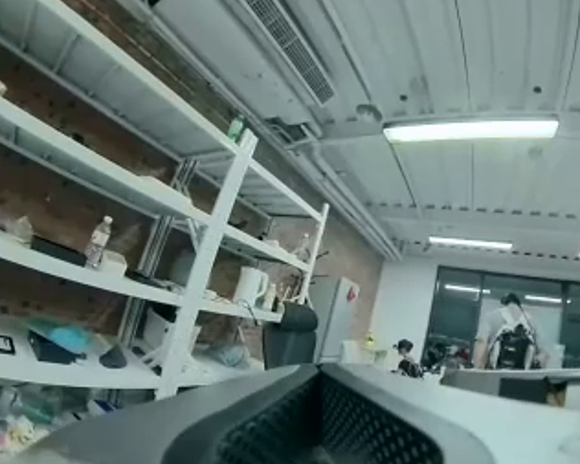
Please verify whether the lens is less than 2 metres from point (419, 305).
no
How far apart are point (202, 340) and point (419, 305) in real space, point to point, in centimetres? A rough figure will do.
about 404 centimetres
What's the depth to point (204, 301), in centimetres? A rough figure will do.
about 137 centimetres
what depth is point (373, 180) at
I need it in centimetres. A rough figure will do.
about 331 centimetres
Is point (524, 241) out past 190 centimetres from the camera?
yes
